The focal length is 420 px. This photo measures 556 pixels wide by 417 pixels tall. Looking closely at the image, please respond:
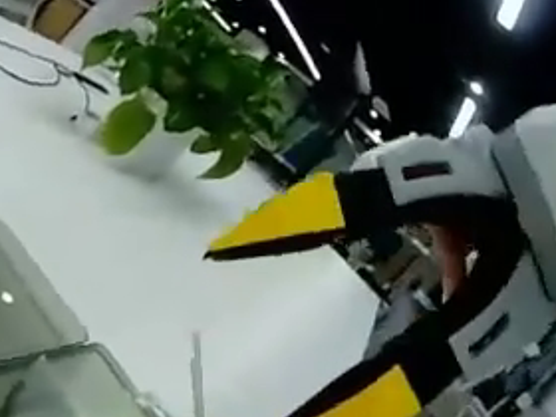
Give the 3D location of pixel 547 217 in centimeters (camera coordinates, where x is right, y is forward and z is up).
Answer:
(10.7, 14.0, -0.1)

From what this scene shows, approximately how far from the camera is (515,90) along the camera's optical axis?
355.0 cm

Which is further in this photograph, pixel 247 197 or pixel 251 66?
pixel 247 197

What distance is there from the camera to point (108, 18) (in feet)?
4.350

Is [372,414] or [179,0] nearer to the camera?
[372,414]

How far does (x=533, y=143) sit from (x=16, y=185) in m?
0.417

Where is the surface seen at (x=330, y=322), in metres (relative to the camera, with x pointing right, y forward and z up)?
(0.113, 0.839, -0.232)

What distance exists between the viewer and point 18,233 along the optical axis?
0.304m

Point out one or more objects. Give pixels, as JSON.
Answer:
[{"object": "sheet", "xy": [195, 388]}]

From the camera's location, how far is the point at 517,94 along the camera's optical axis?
3.573 meters

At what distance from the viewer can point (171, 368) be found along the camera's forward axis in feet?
1.075

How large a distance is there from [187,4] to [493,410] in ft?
9.422

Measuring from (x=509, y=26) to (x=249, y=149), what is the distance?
244.5 cm

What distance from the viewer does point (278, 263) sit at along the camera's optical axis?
2.987ft

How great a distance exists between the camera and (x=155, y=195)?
2.126 ft

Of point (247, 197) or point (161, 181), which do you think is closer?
point (161, 181)

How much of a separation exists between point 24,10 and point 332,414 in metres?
3.066

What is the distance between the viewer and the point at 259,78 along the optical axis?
637 millimetres
